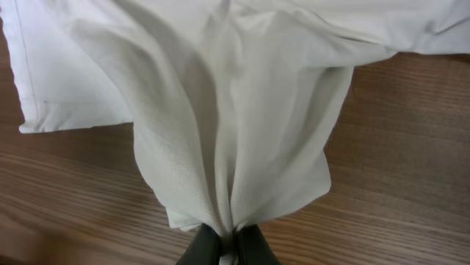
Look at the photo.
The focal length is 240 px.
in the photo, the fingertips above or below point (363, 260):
above
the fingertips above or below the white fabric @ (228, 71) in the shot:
below
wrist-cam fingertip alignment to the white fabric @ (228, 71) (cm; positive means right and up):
-1, 2
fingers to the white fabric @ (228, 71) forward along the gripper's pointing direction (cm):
20
